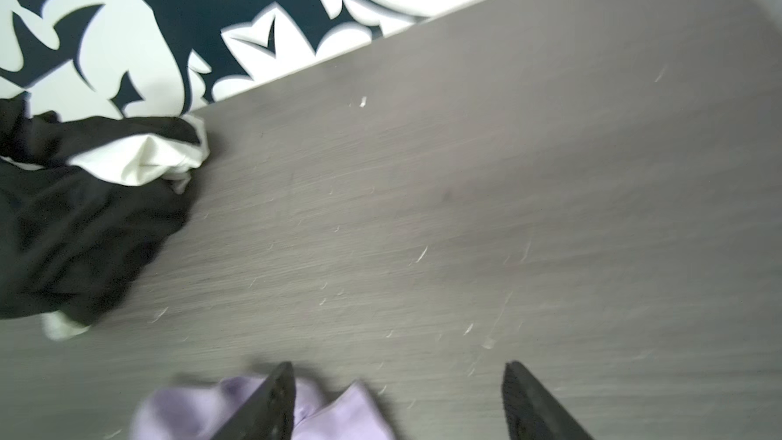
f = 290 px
**Question:** Work out how much the end effector should move sideways and vertically to point at the cloth located at (343, 435). [cm]
**Answer:** 4.4 centimetres left, 16.4 centimetres down

**Question:** What direction, left or right, puts the gripper in line with the black fabric located at (83, 229)?
**Answer:** Left

**Question:** Along the gripper's pointing direction, would the cloth located at (343, 435) lie beyond a 10 centimetres advance?
**Answer:** No

